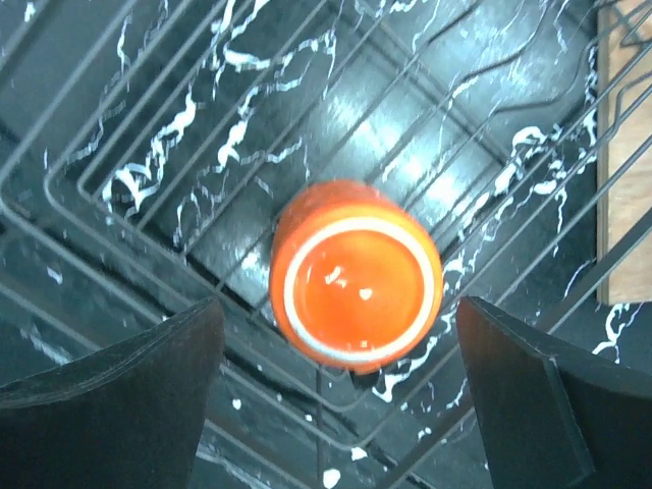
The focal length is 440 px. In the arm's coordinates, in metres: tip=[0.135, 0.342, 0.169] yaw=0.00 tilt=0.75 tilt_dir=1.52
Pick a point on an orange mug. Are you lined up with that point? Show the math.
Orange mug: at (357, 267)
Going straight down, the gripper lands at: (336, 281)
Error right in the picture: about 0.009 m
Error up in the picture: about 0.006 m
Picture right, in the arm's axes = (cos(yaw), sin(yaw)) = (cos(0.00), sin(0.00)) = (1.000, 0.000)
Picture up, in the arm's axes = (-sin(yaw), cos(yaw)) = (0.000, 1.000)
Move = error right * picture right + error up * picture up = 0.009 * (1.000, 0.000) + 0.006 * (0.000, 1.000) = (0.009, 0.006) m
Target = tip + move = (0.135, 0.342) + (0.009, 0.006) = (0.144, 0.348) m
Length of the move = sqrt(0.009^2 + 0.006^2) = 0.011 m
Lined up (within 0.02 m)? 0.011 < 0.02, so yes
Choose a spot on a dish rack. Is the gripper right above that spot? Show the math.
Dish rack: at (87, 218)
Going straight down, the gripper lands at: (336, 281)
Error right in the picture: about -0.159 m
Error up in the picture: about 0.023 m
Picture right, in the arm's axes = (cos(yaw), sin(yaw)) = (cos(0.00), sin(0.00)) = (1.000, 0.000)
Picture up, in the arm's axes = (-sin(yaw), cos(yaw)) = (0.000, 1.000)
Move = error right * picture right + error up * picture up = -0.159 * (1.000, 0.000) + 0.023 * (0.000, 1.000) = (-0.159, 0.023) m
Target = tip + move = (0.135, 0.342) + (-0.159, 0.023) = (-0.024, 0.365) m
Length of the move = sqrt((-0.159)^2 + 0.023^2) = 0.161 m
Lined up (within 0.02 m)? 0.161 >= 0.02, so no
